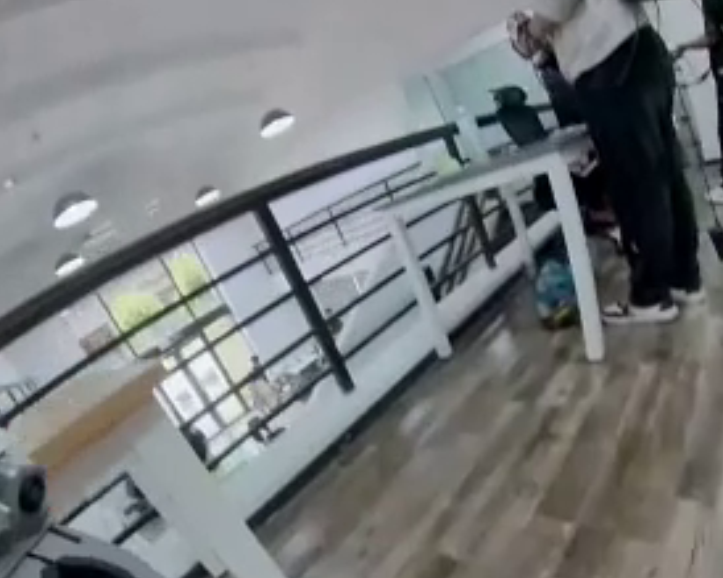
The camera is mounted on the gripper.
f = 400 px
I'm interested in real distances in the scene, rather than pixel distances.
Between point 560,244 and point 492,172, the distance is 1.71 m.
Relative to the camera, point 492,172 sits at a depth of 1.36 m.
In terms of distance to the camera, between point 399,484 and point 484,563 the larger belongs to point 399,484.
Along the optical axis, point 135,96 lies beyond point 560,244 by 1.44 m.
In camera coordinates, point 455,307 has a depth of 2.16 m.
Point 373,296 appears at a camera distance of 1.87 m.
